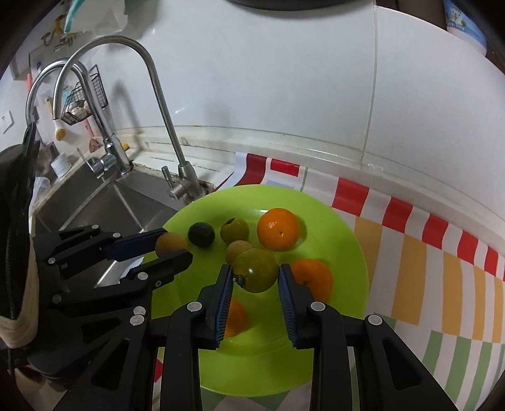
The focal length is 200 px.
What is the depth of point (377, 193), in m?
0.207
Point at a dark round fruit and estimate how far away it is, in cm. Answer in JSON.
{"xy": [200, 234], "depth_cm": 18.7}
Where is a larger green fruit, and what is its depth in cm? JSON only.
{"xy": [255, 267], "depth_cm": 10.8}
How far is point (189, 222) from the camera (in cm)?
21.3
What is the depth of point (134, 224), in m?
0.274
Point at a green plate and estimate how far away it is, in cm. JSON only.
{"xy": [256, 363], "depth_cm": 11.6}
